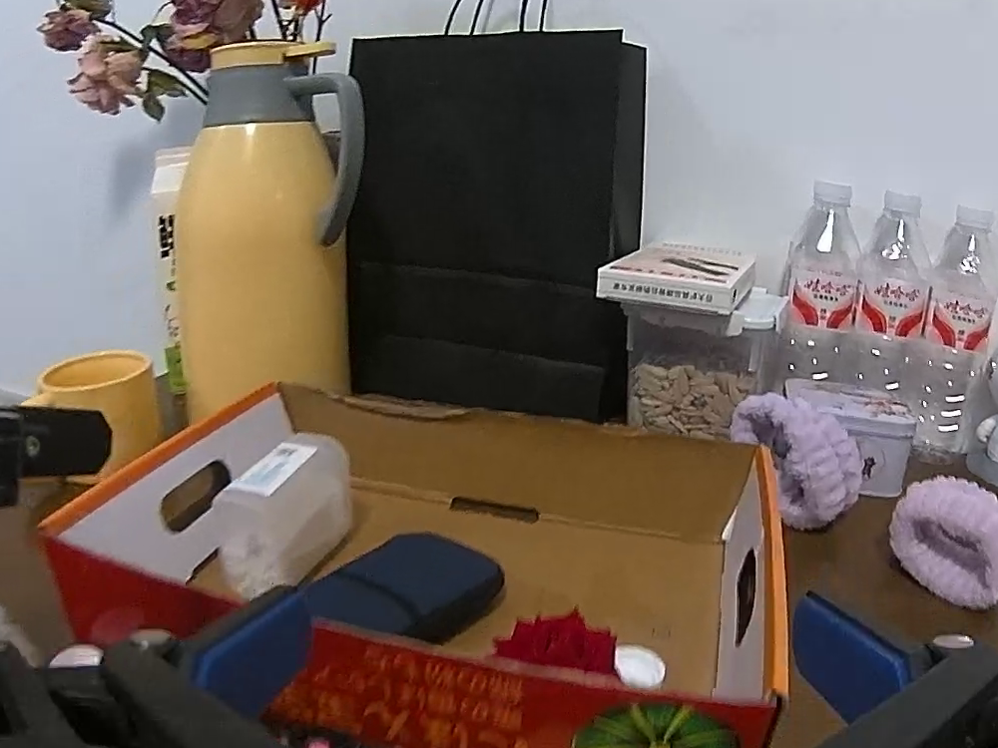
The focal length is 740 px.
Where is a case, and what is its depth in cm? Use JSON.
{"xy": [404, 587], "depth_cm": 34.8}
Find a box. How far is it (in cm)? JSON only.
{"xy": [773, 558], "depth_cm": 30.9}
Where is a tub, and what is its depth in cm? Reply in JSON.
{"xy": [284, 508], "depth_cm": 36.3}
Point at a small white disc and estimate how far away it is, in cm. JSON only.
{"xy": [641, 664], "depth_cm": 32.8}
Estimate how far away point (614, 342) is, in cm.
58.7
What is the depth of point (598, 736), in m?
0.244
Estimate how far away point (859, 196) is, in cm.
58.8
